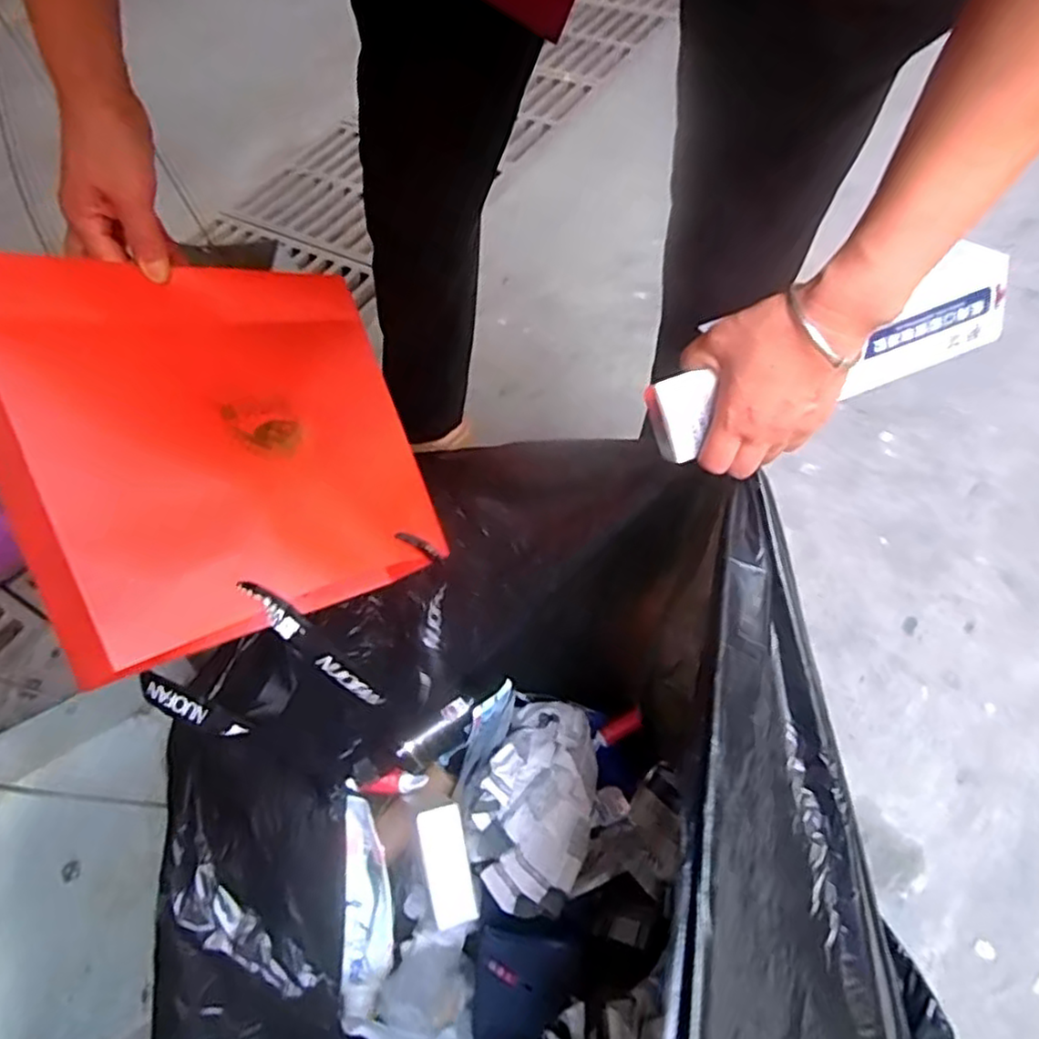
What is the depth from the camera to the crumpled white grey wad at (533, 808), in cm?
66.6
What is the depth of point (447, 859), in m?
0.619
